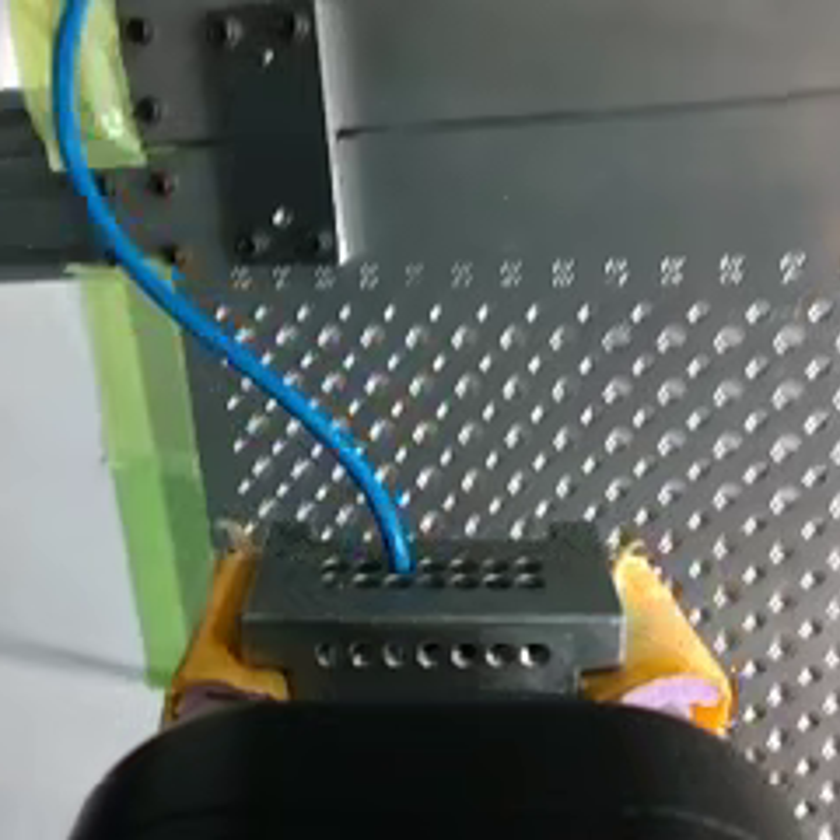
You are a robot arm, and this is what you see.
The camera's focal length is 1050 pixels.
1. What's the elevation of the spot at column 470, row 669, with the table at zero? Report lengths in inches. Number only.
11.5
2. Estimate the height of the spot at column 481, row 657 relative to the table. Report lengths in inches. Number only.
11.4
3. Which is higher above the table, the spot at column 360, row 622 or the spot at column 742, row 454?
spot at column 360, row 622
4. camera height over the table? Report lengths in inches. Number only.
15.0
